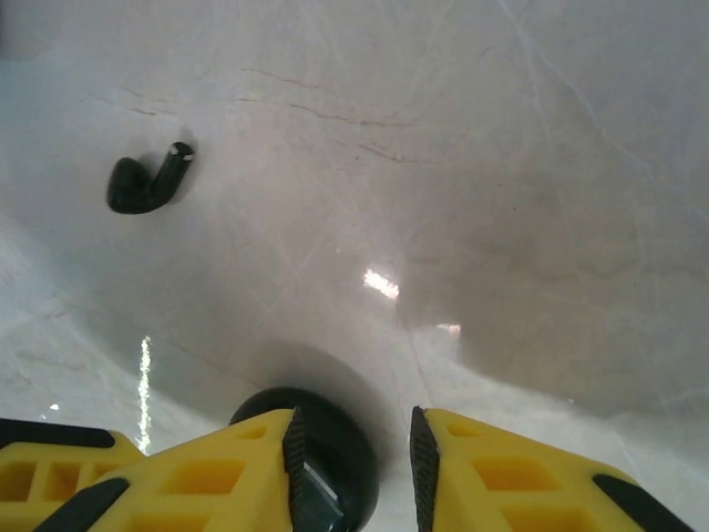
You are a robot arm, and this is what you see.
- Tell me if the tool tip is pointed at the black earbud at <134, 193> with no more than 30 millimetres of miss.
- no
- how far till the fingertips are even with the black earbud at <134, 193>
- approx. 50 millimetres
